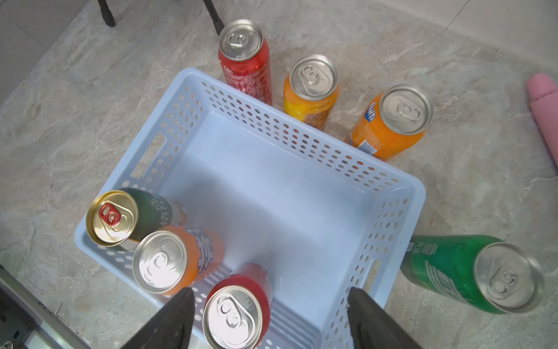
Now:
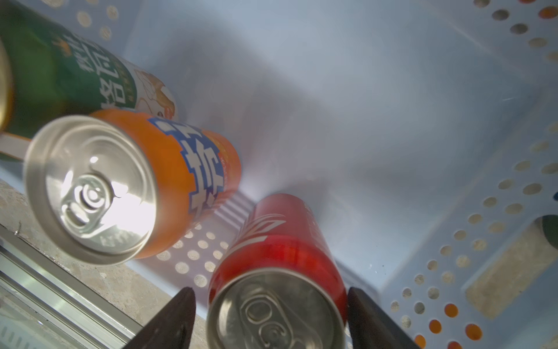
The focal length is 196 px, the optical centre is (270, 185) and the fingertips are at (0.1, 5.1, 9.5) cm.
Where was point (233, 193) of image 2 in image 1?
[219, 265]
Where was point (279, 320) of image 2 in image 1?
[235, 311]
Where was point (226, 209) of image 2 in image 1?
[213, 276]
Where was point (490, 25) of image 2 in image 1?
[346, 177]
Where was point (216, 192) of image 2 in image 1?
[209, 261]
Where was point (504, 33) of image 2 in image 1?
[352, 180]
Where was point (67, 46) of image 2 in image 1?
[153, 203]
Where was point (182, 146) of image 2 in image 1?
[196, 238]
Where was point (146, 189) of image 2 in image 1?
[182, 256]
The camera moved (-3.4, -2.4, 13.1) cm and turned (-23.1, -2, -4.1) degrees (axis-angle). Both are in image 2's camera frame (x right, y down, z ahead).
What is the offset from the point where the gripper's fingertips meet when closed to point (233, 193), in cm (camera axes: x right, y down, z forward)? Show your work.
Match in image 1: (219, 265)
Lens distortion: small, but non-square pixels can throw off triangulation
Estimated depth: about 17.7 cm
Right of the camera = (x - centre x) * depth / focal length = (233 - 270) * 17.7 / 196 = -3.3 cm
Down from the camera = (y - centre y) * depth / focal length = (193 - 185) * 17.7 / 196 = 0.7 cm
From the fingertips = (right, down, depth) - fingertips = (-3.3, 0.7, 17.7) - (0.1, 5.1, 9.5) = (-3.4, -4.4, 8.2) cm
Between the fingers? no
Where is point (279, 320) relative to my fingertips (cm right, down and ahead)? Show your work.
Match in image 1: (235, 311)
Lens distortion: small, but non-square pixels can throw off triangulation
Estimated depth: about 7.7 cm
Right of the camera: about 0.4 cm
Down from the camera: about 4.9 cm
From the fingertips = (right, down, depth) - fingertips = (0.4, 4.9, 7.7) - (0.1, 5.1, 9.5) = (0.3, -0.2, -1.8) cm
Between the fingers? yes
